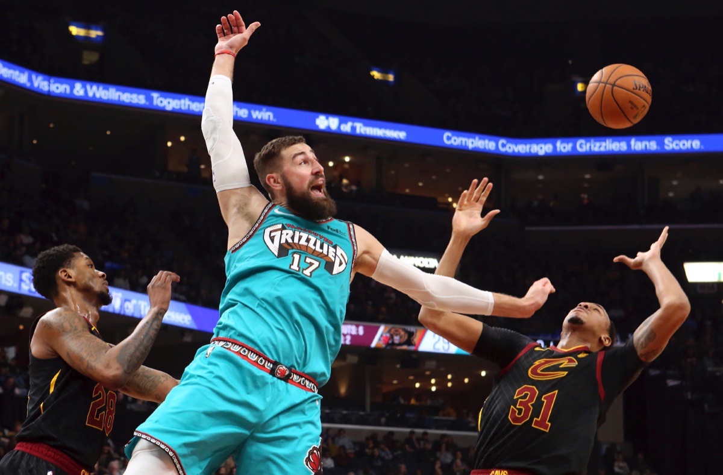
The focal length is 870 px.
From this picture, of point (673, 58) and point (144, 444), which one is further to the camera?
point (673, 58)

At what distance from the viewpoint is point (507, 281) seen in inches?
1176

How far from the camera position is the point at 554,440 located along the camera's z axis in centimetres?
510

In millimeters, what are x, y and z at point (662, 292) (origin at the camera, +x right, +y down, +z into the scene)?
(1775, 322, 5148)

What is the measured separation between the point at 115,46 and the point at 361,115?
8913 millimetres

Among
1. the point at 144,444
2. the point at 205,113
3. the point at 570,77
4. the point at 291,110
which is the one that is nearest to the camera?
the point at 144,444

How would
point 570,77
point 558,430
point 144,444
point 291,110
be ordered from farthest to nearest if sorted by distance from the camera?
point 570,77 → point 291,110 → point 558,430 → point 144,444

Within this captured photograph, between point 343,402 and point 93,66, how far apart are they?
555 inches

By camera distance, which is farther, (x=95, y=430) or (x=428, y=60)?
(x=428, y=60)

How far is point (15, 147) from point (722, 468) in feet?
73.7

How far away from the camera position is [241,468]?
11.3ft

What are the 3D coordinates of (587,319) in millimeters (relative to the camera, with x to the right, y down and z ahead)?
(1496, 540, 5773)

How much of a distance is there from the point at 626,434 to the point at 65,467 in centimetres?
2452

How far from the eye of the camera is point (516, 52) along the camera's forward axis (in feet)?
128

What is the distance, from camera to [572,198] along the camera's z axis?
120 feet

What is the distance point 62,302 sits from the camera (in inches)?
195

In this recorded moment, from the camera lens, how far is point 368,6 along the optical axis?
39.0 meters

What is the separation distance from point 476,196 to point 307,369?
1.62 m

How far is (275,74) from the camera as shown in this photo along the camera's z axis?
108 feet

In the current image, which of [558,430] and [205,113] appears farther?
[558,430]

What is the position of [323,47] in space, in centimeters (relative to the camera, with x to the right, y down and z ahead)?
(-155, -781, 3600)

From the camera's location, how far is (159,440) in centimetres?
324

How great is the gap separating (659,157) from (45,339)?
102 ft
